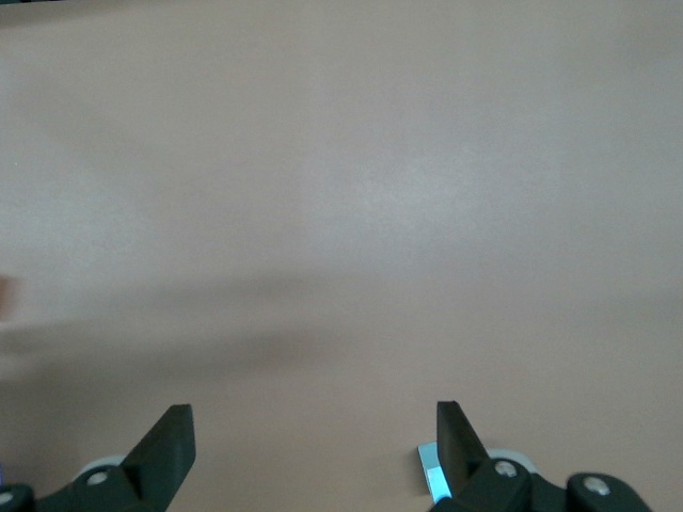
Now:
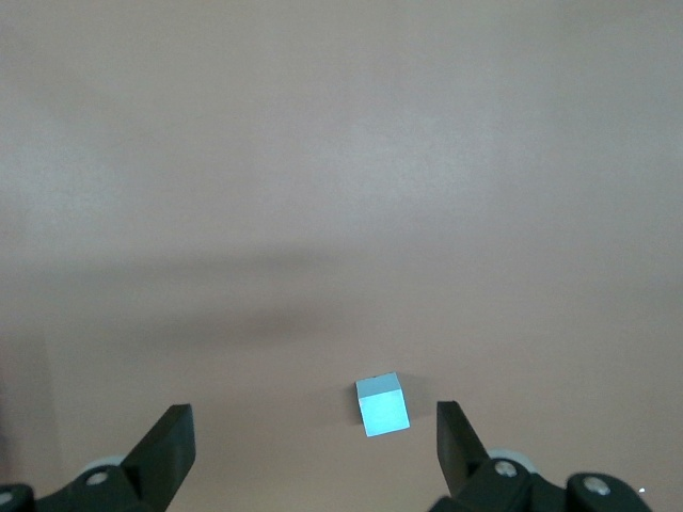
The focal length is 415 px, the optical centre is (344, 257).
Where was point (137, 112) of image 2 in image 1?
[177, 159]
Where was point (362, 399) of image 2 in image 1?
[430, 470]
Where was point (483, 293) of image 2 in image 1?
[557, 344]
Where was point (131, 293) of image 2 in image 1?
[169, 354]
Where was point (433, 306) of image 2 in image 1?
[502, 360]
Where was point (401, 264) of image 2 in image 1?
[465, 314]
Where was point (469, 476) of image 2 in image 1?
on the gripper
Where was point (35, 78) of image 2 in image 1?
[73, 128]
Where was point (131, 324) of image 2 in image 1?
[169, 388]
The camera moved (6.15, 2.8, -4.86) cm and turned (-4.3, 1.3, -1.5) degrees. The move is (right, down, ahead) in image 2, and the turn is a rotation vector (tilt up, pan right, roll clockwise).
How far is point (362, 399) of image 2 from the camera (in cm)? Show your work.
Match in image 1: (430, 470)
Lens distortion: small
Without the rotation = (430, 470) rotated by (4.3, -1.3, 1.5) degrees = (412, 433)
Parallax in x = 412 - 362 = 50 px
Pixels from centre = 412 - 344 = 68 px
Depth = (focal length * move right - pixels from centre * move ahead) / parallax = (415 * 6.15 - 68 * (-4.86)) / 50 = (2552.25 - (-330.48)) / 50 = 2882.73 / 50 = 57.7 cm
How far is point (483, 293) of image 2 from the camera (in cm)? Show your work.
Match in image 1: (557, 344)
Lens distortion: small
Without the rotation = (557, 344) rotated by (4.3, -1.3, 1.5) degrees = (541, 316)
Parallax in x = 541 - 483 = 58 px
Pixels from centre = 541 - 344 = 197 px
Depth = (focal length * move right - pixels from centre * move ahead) / parallax = (415 * 6.15 - 197 * (-4.86)) / 58 = (2552.25 - (-957.42)) / 58 = 3509.67 / 58 = 60.5 cm
